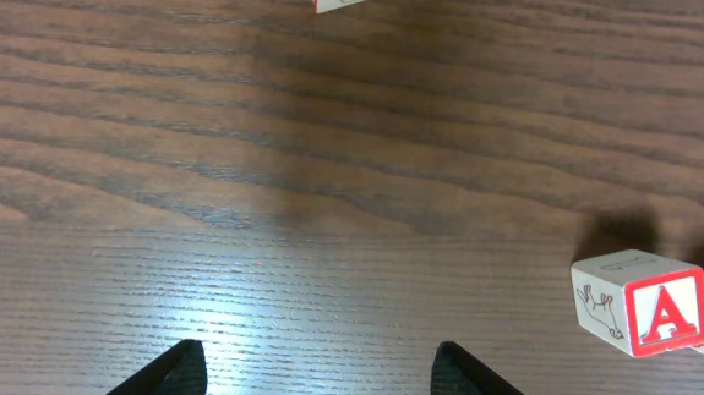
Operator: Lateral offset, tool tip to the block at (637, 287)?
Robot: 117 mm to the right
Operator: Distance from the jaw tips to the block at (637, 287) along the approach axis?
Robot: 47 mm
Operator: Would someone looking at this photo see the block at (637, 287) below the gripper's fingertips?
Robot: no
